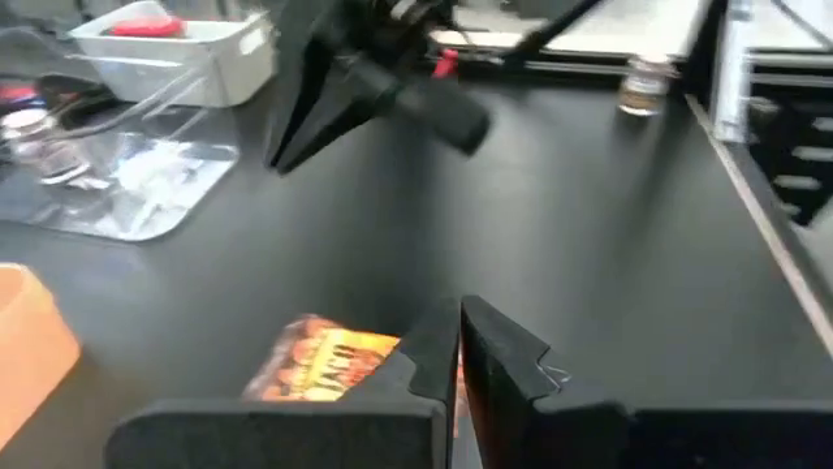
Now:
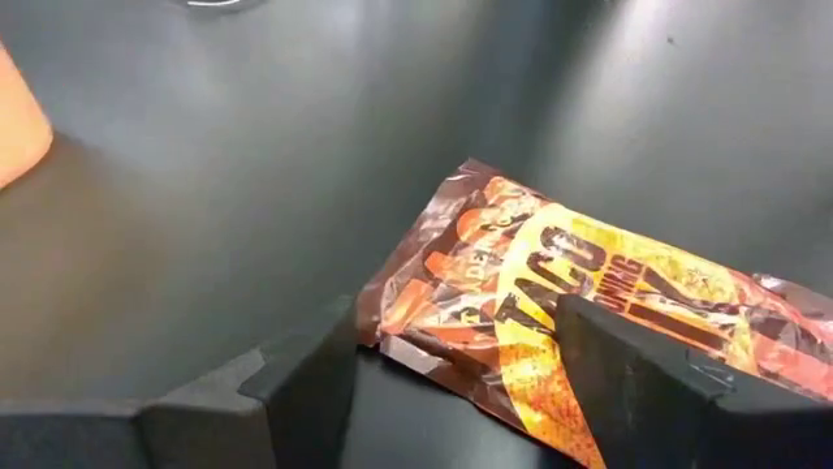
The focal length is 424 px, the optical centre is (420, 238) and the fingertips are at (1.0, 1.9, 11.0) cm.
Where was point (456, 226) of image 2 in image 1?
[291, 352]
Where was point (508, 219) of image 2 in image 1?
[316, 343]
